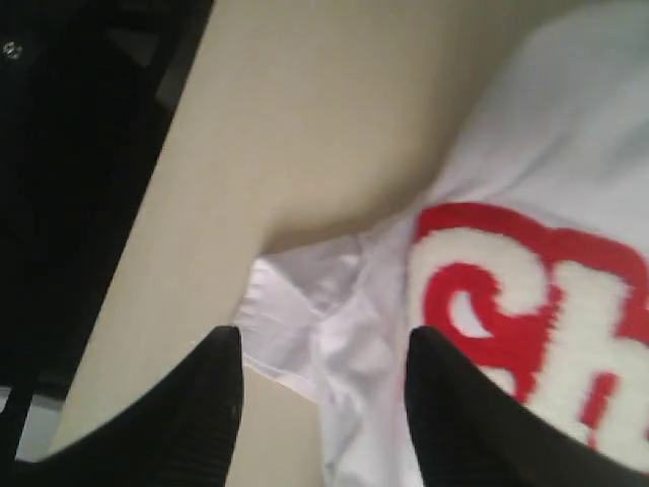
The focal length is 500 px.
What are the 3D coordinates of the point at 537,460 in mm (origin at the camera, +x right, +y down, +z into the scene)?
(28, 31, 67)

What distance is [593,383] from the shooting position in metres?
0.23

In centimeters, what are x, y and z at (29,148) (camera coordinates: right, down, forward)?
(-21.1, -5.4, 36.3)

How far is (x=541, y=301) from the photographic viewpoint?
24.5cm

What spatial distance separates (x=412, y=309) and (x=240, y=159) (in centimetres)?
12.6

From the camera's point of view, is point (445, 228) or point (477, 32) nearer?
point (445, 228)

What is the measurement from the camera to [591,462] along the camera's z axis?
0.218 ft

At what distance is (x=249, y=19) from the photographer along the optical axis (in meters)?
0.32

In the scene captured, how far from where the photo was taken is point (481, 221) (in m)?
0.26

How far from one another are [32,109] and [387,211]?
0.903ft

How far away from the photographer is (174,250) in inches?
10.42

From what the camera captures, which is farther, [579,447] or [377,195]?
[377,195]

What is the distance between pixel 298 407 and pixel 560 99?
222mm

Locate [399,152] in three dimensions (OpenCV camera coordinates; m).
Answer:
(0.043, -0.040, 0.281)

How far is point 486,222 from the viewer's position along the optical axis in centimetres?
26.1

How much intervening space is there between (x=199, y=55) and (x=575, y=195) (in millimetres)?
233

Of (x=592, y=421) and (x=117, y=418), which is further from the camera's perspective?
(x=592, y=421)

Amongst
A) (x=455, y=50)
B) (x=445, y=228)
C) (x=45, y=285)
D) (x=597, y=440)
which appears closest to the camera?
(x=597, y=440)

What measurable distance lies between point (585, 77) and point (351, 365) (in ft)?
0.71

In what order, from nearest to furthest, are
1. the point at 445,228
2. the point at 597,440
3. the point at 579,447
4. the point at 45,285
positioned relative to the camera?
1. the point at 579,447
2. the point at 597,440
3. the point at 445,228
4. the point at 45,285

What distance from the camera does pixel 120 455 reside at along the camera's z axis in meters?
0.07

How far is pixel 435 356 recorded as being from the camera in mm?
99

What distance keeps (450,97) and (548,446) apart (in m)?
0.25
